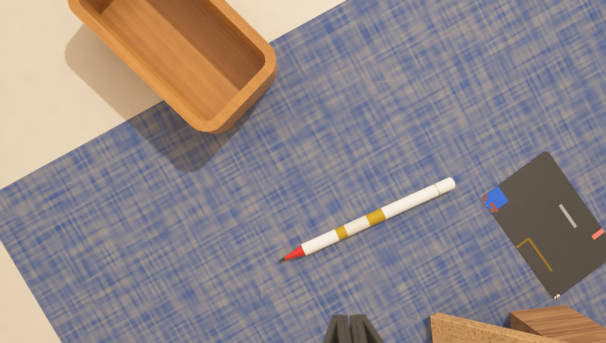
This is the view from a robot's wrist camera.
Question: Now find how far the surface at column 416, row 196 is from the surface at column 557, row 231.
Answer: 10.1 centimetres

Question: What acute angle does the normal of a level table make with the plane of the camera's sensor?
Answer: 87°

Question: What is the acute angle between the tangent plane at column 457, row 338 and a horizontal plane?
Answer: 52°

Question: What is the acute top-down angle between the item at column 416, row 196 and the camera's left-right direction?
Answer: 24°

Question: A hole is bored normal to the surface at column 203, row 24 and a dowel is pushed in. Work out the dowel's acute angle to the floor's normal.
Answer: 0°

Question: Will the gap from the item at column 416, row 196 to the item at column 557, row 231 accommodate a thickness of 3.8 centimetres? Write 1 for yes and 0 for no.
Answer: 0

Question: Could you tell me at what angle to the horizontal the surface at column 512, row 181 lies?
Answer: 0°

